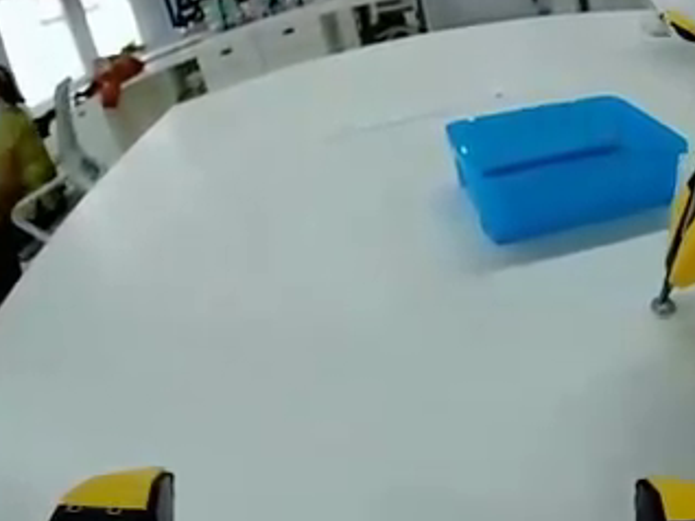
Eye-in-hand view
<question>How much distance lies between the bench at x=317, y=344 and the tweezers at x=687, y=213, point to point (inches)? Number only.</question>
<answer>9.1</answer>
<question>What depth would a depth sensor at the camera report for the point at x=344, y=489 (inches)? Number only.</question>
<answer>8.0</answer>
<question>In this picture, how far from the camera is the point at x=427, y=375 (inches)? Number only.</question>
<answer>9.6</answer>
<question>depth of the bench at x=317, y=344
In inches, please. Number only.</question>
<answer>11.3</answer>
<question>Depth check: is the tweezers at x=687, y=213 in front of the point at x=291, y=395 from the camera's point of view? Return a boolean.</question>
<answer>true</answer>
